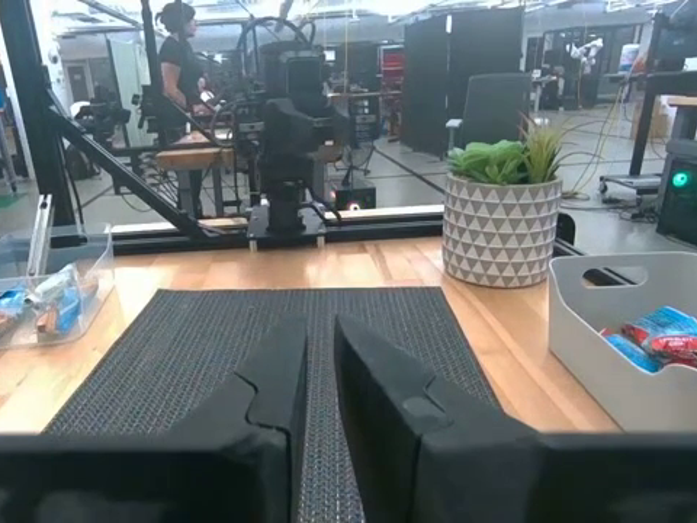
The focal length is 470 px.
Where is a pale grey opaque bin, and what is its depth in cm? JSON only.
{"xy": [681, 398], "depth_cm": 27.5}
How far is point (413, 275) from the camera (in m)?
0.617
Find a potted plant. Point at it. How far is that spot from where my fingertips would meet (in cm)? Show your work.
Where the fingertips would meet: pixel (325, 340), depth ≈ 10.9 cm
Potted plant: pixel (504, 183), depth ≈ 53.7 cm
Forward = object depth - fingertip depth = 53.7 - 10.9 = 42.8 cm
Right of the fingertips ≈ 24.6 cm
Down from the fingertips ≈ -10.6 cm
Straight-line distance = √(forward² + right² + down²) = √(42.8² + 24.6² + (-10.6)²) = 50.5 cm
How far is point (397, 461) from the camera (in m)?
0.069
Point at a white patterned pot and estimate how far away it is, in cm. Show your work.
Location: (501, 217)
Opposite edges: (498, 287), (503, 187)
Span in the image = √((503 - 498)² + (287 - 187)²) = 100 px
Real span ≈ 12.0 cm
Depth = focal length × real span / span in the image = 470 × 12.0 / 100 = 56.4 cm
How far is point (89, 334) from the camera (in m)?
0.521
